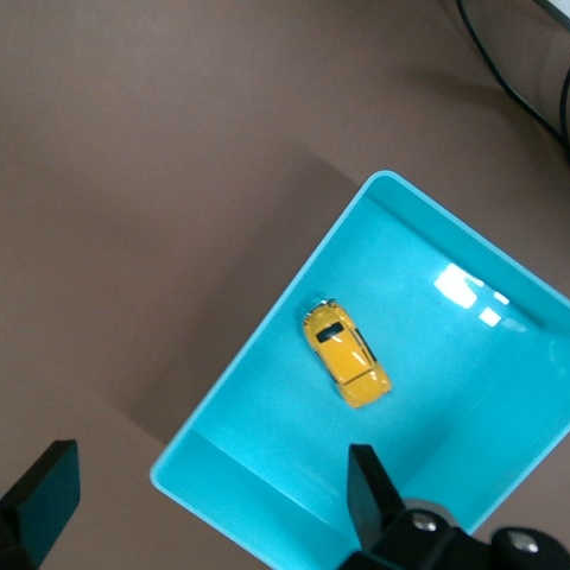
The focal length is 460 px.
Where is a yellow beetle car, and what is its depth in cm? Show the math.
Position in the image: (333, 333)
Endpoints: (315, 307), (374, 400)
Size in the image = √((374 − 315)² + (400 − 307)²) = 110 px
Real size ≈ 10.4 cm
Depth = focal length × real size ÷ size in the image = 460 × 10.4 ÷ 110 = 43.5 cm
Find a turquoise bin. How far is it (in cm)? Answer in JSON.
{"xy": [496, 362], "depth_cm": 44.3}
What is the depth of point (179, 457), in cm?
42.9
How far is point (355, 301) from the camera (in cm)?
45.2
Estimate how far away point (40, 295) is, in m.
0.480
